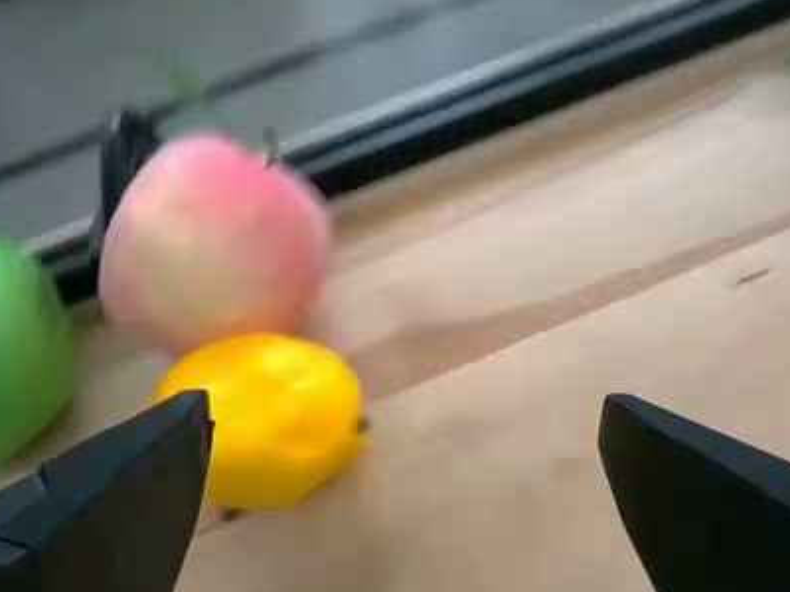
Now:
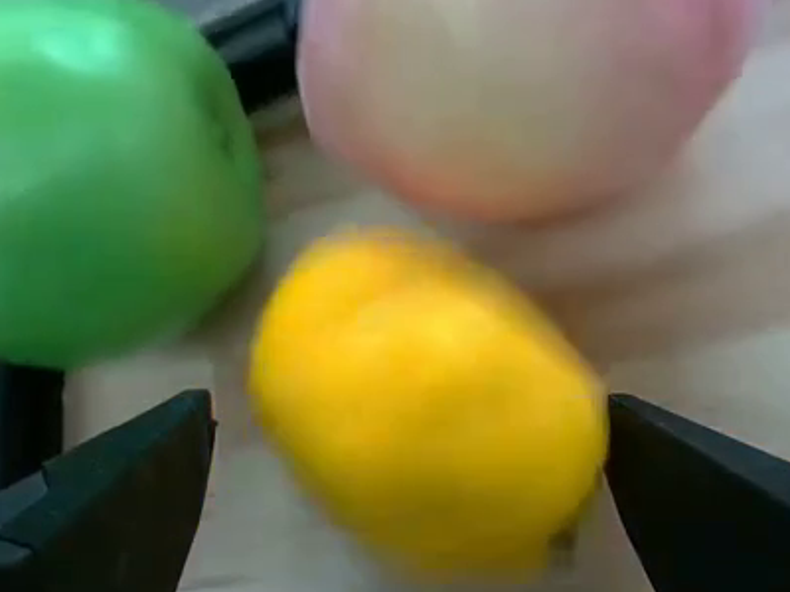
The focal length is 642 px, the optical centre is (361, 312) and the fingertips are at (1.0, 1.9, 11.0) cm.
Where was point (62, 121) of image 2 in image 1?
out of view
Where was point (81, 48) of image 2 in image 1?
out of view
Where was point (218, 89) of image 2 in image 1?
[48, 292]
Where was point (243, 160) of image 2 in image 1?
[65, 335]
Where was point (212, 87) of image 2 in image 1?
[45, 290]
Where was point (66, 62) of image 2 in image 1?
out of view
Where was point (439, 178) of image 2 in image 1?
[181, 338]
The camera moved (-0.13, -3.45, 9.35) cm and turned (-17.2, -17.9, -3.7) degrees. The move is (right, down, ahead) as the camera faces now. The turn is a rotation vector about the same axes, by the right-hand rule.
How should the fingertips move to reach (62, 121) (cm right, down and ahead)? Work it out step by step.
Same point in image 1: out of view, so can't triangulate
Estimated depth ≈ 11.1 cm
Right of the camera = (x - centre x) * depth / focal length = (62 - 361) * 11.1 / 642 = -5.2 cm
Down from the camera = (y - centre y) * depth / focal length = (121 - 312) * 11.1 / 642 = -3.3 cm
Offset = (right, down, depth) - fingertips = (-5.2, -3.3, 11.1) - (1.0, 1.9, 11.0) = (-6.2, -5.2, 0.1) cm
Between the fingers? no
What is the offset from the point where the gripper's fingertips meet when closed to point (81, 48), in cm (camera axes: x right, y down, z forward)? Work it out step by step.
Same point in image 1: out of view, so can't triangulate
Estimated depth ≈ 11.5 cm
Right of the camera = (x - centre x) * depth / focal length = (81 - 361) * 11.5 / 642 = -5.0 cm
Down from the camera = (y - centre y) * depth / focal length = (48 - 312) * 11.5 / 642 = -4.7 cm
Offset = (right, down, depth) - fingertips = (-5.0, -4.7, 11.5) - (1.0, 1.9, 11.0) = (-6.0, -6.6, 0.5) cm
Between the fingers? no
